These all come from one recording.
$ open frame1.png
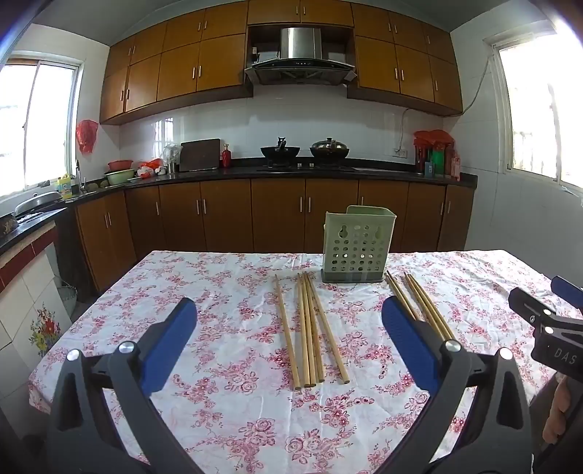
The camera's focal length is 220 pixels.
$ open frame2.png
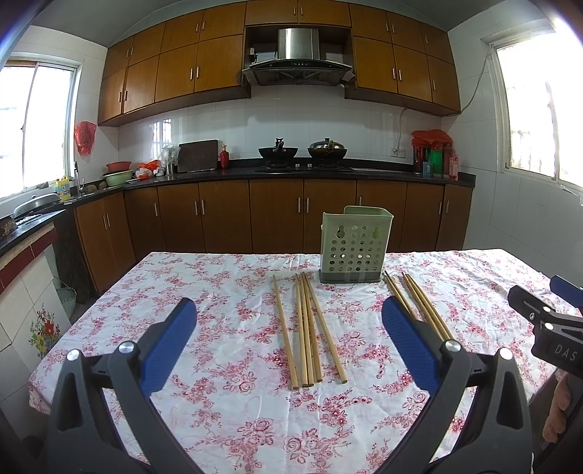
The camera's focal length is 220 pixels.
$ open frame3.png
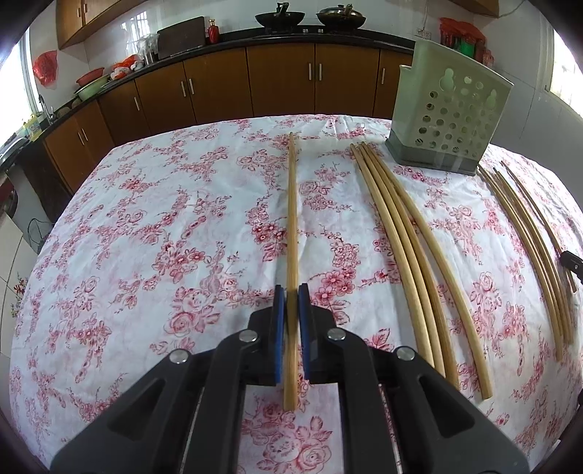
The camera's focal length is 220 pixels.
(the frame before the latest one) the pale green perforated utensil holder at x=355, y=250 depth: 0.4 meters.
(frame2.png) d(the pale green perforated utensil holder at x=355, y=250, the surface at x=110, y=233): 1.8 meters.
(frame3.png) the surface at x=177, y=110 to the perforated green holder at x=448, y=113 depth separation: 1.0 meters.
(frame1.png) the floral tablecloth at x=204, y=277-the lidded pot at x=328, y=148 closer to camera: The floral tablecloth.
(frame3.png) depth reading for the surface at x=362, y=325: 0.1 meters.
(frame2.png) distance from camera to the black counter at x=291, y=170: 1.5 meters.
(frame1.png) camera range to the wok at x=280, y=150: 1.6 meters.
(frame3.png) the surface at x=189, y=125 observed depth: 1.2 meters.
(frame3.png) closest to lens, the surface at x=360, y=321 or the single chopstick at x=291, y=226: The surface at x=360, y=321.
